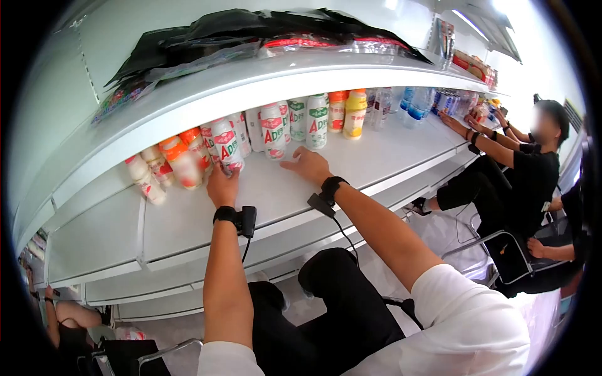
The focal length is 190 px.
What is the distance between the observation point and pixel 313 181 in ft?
1.490

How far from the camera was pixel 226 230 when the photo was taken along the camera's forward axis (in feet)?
1.168

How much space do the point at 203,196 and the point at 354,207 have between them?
15.66 inches

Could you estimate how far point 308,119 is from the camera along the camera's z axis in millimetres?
519

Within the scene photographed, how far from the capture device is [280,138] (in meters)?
0.507

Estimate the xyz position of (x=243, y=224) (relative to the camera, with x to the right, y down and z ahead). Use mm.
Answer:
(-126, 86, 405)

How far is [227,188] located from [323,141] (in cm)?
31.2

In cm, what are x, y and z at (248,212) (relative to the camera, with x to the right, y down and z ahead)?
(-11.7, 6.2, 41.5)

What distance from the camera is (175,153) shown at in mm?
401

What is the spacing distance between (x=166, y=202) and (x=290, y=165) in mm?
378

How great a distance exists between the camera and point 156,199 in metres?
0.445

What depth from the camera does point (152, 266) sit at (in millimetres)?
362

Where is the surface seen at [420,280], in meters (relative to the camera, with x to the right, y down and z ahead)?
(0.167, 0.134, 0.208)

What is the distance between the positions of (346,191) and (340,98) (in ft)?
1.062

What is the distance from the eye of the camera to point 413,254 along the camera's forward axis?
0.833 feet

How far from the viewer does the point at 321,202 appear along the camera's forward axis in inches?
17.55
